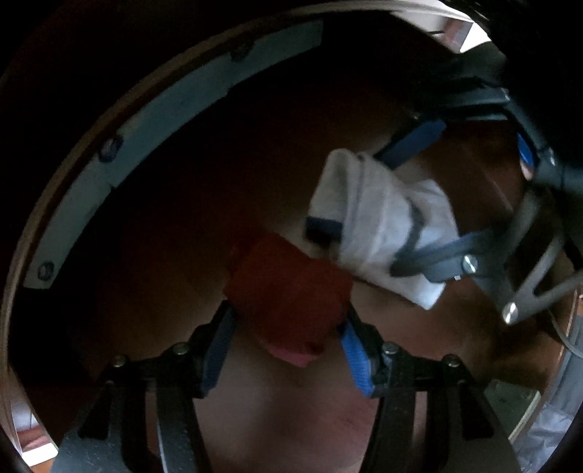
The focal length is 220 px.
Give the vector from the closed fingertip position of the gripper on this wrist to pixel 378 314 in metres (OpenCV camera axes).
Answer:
(0.060, 0.009, 0.004)

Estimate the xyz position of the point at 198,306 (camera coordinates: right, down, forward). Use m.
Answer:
(-0.055, 0.036, 0.129)

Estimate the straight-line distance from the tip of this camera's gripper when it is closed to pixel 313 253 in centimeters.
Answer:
3.6

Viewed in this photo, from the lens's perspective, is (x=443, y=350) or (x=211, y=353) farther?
(x=443, y=350)

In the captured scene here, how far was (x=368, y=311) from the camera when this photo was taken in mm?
134

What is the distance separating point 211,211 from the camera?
138 mm

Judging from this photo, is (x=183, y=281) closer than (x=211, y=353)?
No

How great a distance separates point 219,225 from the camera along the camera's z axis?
137 millimetres

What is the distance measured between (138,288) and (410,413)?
0.164m

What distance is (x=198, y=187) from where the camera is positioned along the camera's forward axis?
14.0cm

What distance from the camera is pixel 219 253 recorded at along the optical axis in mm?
134

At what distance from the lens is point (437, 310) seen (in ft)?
0.442

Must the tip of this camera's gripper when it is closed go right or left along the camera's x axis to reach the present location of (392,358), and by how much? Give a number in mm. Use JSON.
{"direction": "right", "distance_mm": 37}

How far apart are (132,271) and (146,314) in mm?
33

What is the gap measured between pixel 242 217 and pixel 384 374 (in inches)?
4.56

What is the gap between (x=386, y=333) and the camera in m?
0.132

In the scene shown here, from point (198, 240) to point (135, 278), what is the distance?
0.056 meters

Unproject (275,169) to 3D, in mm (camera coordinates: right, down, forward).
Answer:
(-7, -53, 143)

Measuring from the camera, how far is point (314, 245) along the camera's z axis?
0.441 ft

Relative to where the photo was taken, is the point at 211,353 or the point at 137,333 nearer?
the point at 211,353

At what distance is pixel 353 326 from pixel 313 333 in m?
0.018

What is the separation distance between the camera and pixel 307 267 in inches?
4.08

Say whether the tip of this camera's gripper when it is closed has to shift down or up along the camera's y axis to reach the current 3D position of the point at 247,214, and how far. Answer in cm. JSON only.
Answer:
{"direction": "up", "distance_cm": 5.6}

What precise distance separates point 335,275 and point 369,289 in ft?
0.152

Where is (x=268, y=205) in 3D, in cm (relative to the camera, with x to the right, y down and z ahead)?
(-1.1, -2.8, 13.9)
